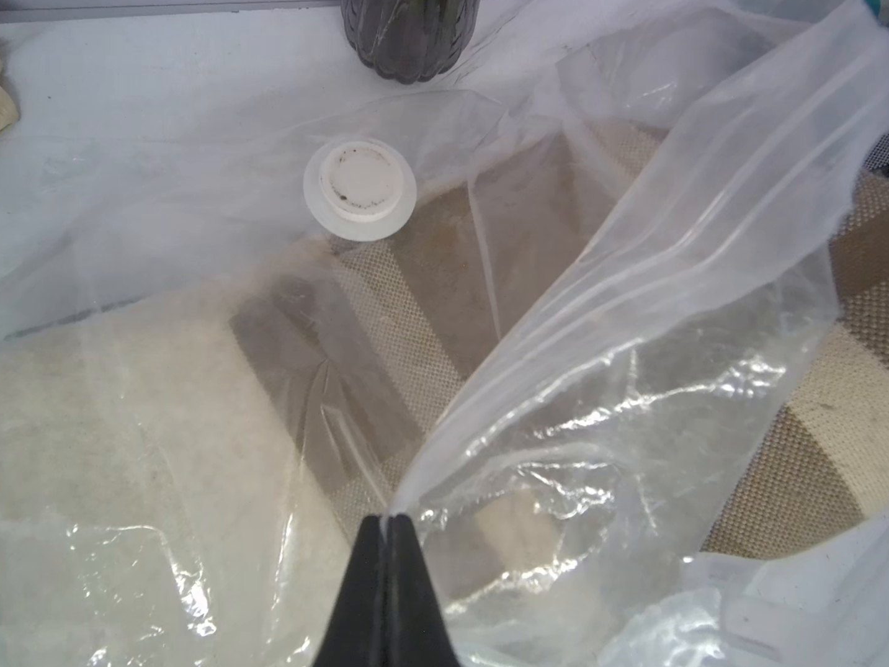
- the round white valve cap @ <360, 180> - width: 75 millimetres
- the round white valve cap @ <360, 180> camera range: 279 millimetres
